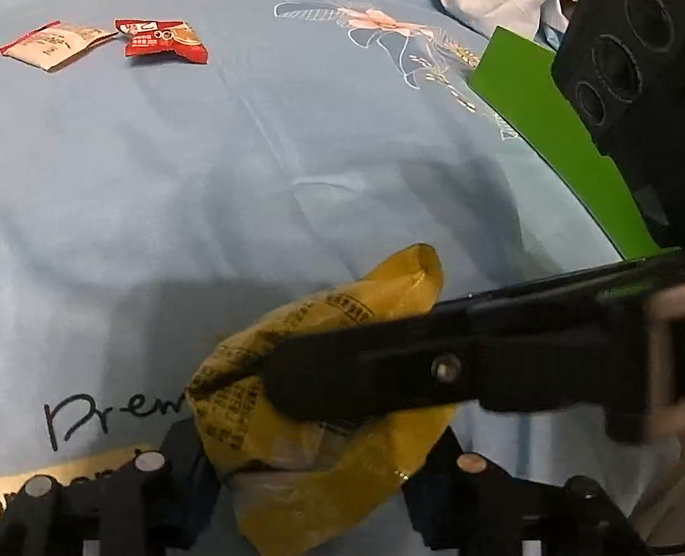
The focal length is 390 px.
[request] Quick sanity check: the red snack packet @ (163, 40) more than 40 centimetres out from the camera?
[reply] No.
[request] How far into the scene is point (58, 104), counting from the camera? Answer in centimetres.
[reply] 17.8 centimetres.
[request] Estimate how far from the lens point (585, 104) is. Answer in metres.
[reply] 0.110 metres.
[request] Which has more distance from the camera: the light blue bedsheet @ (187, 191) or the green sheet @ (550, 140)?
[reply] The green sheet.
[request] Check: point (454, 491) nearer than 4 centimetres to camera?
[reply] No.
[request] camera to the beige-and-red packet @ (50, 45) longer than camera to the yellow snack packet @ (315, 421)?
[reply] Yes.
